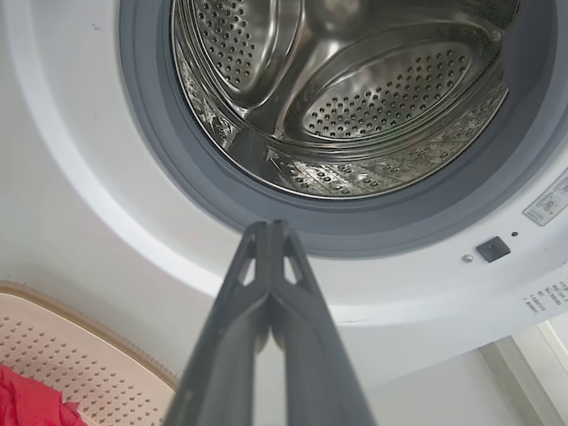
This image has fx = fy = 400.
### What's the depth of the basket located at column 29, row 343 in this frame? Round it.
Roughly 0.43m

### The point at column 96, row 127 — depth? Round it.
Roughly 0.35m

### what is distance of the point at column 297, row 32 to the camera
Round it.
Roughly 0.65m

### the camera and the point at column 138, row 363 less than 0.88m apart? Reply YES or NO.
YES

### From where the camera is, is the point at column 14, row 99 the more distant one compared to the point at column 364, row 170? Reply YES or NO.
NO

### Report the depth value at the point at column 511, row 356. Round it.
Roughly 1.68m

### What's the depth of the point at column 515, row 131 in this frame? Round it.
Roughly 0.32m

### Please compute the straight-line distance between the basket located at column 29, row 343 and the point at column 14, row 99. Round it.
Roughly 0.27m

